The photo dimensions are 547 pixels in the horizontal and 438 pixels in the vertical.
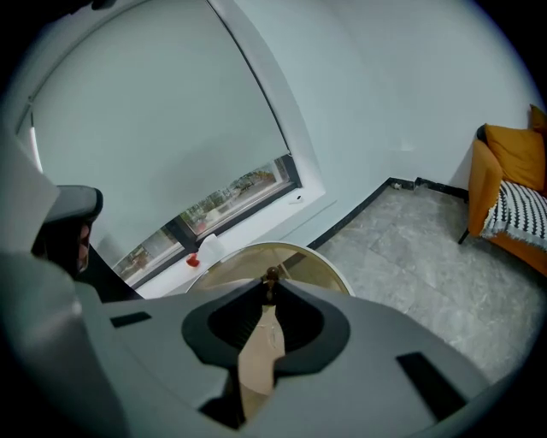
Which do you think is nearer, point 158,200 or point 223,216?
point 158,200

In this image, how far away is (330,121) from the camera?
0.60 m

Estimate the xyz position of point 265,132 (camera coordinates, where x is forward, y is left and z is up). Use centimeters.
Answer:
(69.2, 4.2, 51.5)

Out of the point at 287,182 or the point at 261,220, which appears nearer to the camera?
the point at 261,220

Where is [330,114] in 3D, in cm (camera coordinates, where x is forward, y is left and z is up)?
(58.6, -33.2, 59.4)

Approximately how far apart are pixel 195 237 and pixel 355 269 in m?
1.10

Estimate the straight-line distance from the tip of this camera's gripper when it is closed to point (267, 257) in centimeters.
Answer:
42.5

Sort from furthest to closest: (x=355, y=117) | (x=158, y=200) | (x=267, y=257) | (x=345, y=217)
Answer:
(x=345, y=217)
(x=355, y=117)
(x=158, y=200)
(x=267, y=257)

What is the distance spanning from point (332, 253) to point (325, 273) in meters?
0.60

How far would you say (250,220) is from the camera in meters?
0.87

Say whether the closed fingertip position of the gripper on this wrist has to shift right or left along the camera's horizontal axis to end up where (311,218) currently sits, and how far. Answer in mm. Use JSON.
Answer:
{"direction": "right", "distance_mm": 252}

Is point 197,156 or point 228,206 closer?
point 197,156

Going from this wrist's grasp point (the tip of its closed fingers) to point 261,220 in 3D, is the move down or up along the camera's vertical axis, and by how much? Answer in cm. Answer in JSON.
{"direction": "up", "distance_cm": 3.8}

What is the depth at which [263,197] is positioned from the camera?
982 millimetres

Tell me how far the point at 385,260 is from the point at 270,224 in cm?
73.7

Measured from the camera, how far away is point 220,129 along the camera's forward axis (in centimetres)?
59.7

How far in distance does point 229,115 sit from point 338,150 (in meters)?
0.67

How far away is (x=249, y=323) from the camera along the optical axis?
0.255 ft

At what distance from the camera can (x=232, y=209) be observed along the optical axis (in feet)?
3.29

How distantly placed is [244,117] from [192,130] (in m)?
0.29

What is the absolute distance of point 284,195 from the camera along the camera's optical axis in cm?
97.7

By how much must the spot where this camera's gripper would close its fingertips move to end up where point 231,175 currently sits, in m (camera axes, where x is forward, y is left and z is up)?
(0.599, 0.230, 0.296)

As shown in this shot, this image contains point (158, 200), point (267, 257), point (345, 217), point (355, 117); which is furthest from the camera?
point (345, 217)

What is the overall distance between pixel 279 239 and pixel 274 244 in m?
0.25

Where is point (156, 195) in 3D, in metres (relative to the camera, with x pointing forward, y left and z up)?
(0.571, 0.642, 0.125)

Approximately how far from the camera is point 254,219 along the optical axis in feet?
2.84

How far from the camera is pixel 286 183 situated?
1.03m
